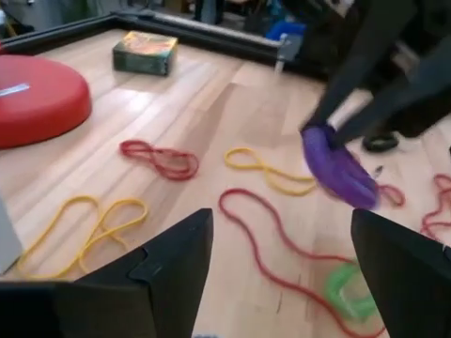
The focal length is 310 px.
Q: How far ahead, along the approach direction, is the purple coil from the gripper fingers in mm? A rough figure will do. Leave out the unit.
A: 26
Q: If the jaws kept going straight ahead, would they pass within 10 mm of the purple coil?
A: No.
